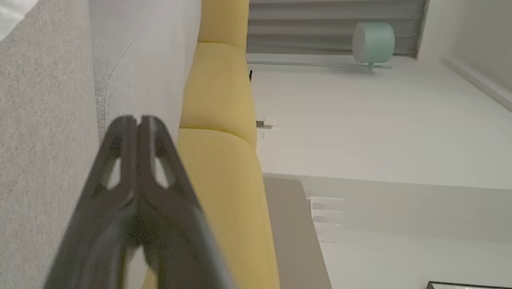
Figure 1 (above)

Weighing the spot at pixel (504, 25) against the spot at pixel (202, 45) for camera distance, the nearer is the spot at pixel (202, 45).
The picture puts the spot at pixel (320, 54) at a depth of 4.0m.
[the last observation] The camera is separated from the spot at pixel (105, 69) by 0.6m.
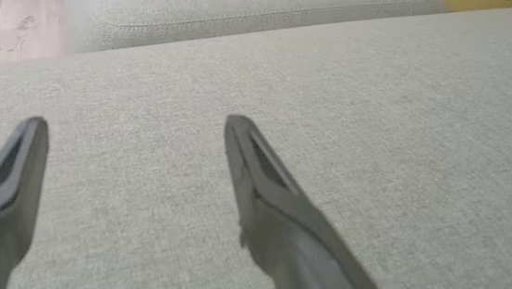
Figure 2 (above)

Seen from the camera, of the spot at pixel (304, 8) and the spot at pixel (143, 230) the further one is the spot at pixel (304, 8).
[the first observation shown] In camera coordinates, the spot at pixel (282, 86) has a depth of 3.2m.
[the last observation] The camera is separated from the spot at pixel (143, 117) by 0.3m.
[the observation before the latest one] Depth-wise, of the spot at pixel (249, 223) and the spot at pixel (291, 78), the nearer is the spot at pixel (249, 223).
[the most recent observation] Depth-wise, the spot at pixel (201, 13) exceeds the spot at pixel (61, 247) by 0.4m.
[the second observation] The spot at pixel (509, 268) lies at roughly 0.2m from the camera.
